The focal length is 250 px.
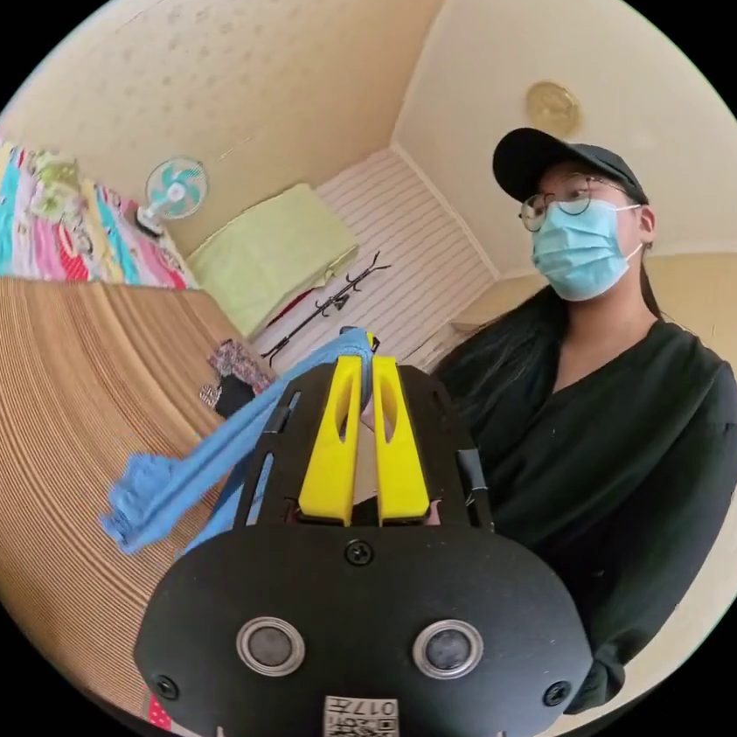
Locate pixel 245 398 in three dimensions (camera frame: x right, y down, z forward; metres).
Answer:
(-0.546, 0.134, 1.011)

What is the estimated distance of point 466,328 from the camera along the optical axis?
2.578 metres

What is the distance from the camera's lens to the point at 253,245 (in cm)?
193.7

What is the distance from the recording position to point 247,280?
6.537 ft

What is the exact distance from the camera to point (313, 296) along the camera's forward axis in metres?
2.463

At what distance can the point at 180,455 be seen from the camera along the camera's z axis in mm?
564

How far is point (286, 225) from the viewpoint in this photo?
6.543 ft

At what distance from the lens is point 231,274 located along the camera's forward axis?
193.9 centimetres

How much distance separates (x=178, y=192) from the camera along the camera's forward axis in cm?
95.3

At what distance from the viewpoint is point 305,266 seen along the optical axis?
6.939ft
